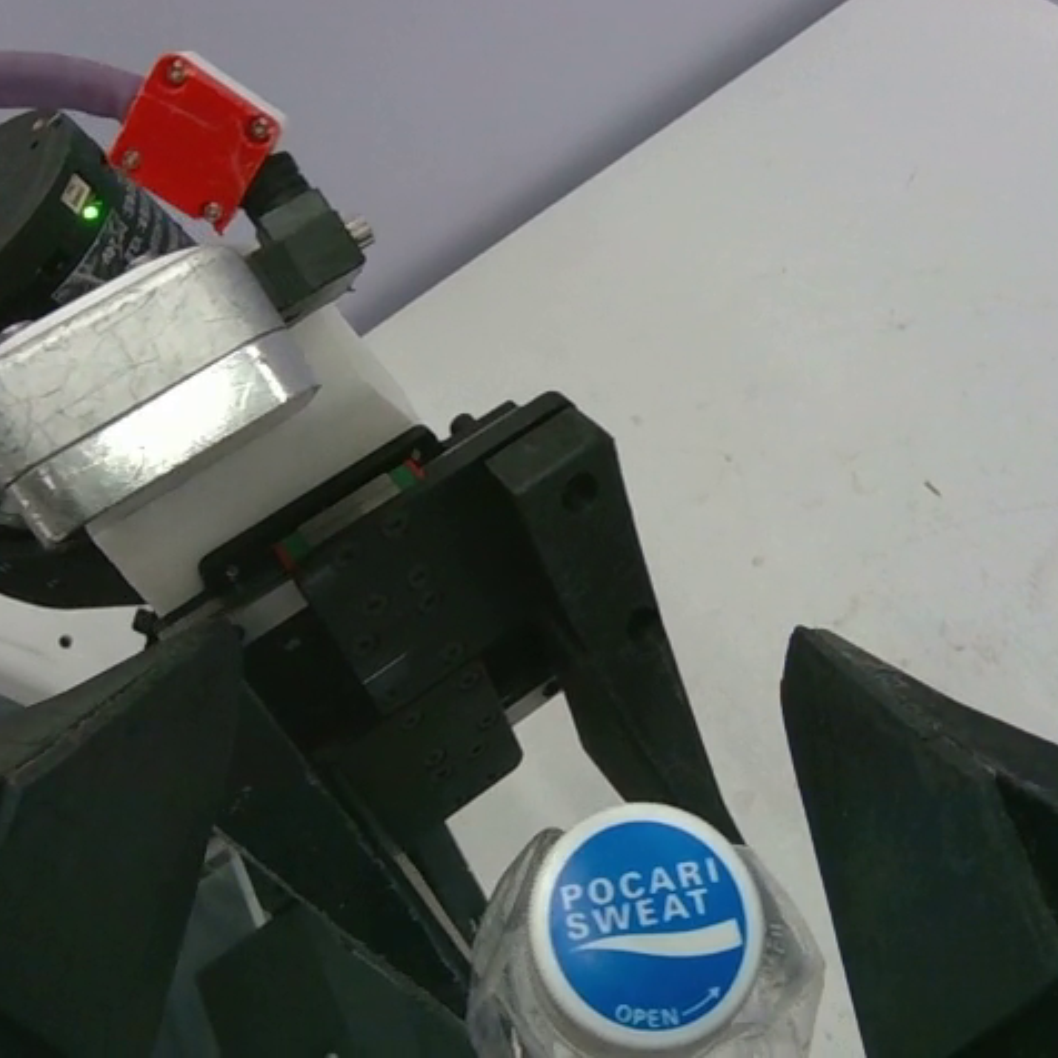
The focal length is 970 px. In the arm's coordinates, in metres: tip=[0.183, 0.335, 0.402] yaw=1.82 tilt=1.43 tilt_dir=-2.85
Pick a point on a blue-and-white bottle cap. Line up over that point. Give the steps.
Blue-and-white bottle cap: at (643, 901)
Spot straight below the gripper: (611, 766)
Offset right in the image ≈ 0.020 m
Offset up in the image ≈ -0.040 m
Image right, in the arm's axes = (cos(yaw), sin(yaw)) = (cos(1.82), sin(1.82)) = (-0.247, 0.969)
Image up, in the arm's axes = (-sin(yaw), cos(yaw)) = (-0.969, -0.247)
Move = offset right × image right + offset up × image up = 0.020 × (-0.247, 0.969) + (-0.040) × (-0.969, -0.247) = (0.034, 0.029) m
Target = tip + move = (0.183, 0.335) + (0.034, 0.029) = (0.217, 0.364) m
Distance to move = √(0.034² + 0.029²) = 0.045 m
Lined up already (within 0.02 m)? 0.045 ≥ 0.02, so no
